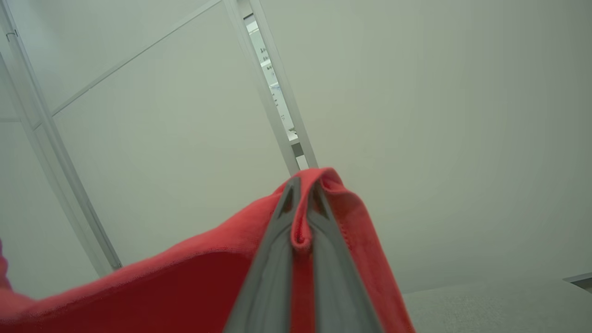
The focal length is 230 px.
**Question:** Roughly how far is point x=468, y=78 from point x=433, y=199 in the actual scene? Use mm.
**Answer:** ~350 mm

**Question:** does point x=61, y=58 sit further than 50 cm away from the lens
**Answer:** yep

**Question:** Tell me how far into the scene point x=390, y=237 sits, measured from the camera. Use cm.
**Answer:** ~72.4 cm

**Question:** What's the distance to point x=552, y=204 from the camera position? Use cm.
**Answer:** ~60.5 cm

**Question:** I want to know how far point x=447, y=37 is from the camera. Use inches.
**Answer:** ~23.8 in

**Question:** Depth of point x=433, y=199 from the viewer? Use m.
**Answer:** ~0.675 m

